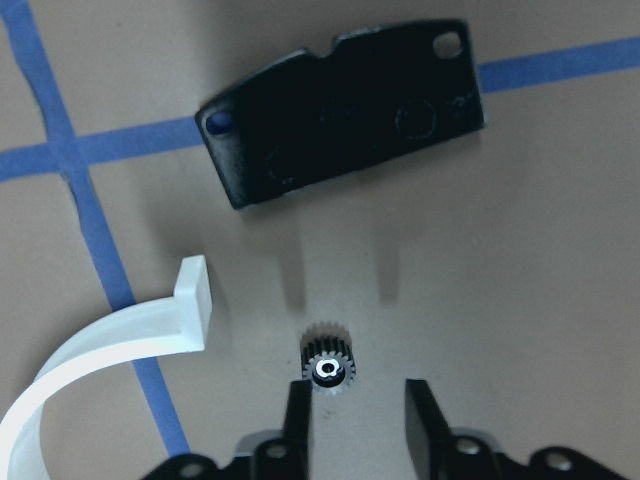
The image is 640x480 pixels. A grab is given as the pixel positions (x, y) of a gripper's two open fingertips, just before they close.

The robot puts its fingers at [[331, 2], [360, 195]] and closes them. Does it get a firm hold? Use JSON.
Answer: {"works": true}

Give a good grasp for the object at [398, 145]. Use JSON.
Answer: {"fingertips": [[306, 5], [366, 197]]}

